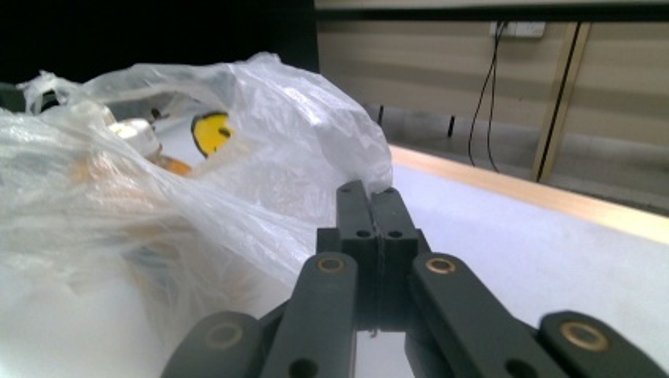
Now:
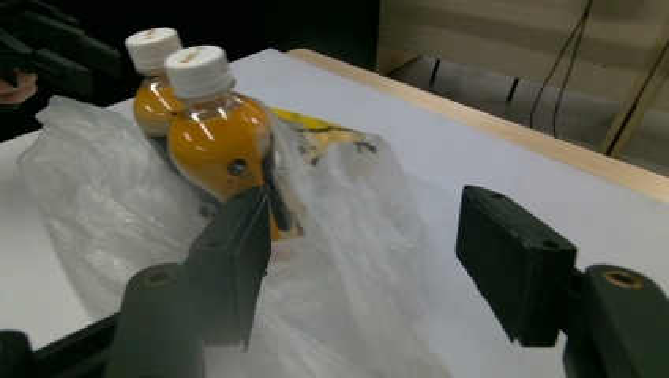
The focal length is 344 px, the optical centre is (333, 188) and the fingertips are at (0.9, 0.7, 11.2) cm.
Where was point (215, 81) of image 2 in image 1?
[146, 146]
